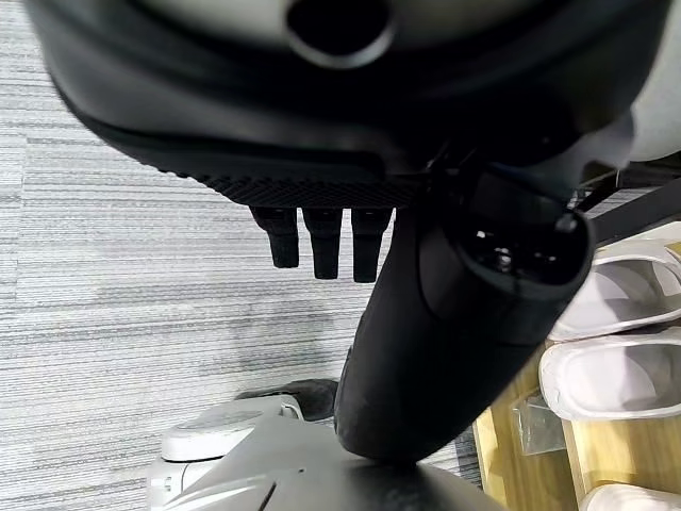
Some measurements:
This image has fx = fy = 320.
Estimate depth: pixel (629, 465). (Unit: cm)
32.6
Estimate depth: pixel (85, 363). (Unit: cm)
47.8
Estimate depth: pixel (220, 203). (Unit: cm)
55.7
Estimate depth: pixel (167, 422). (Unit: cm)
48.9
Estimate depth: pixel (662, 371). (Unit: cm)
31.7
Estimate depth: pixel (528, 351). (Unit: cm)
6.0
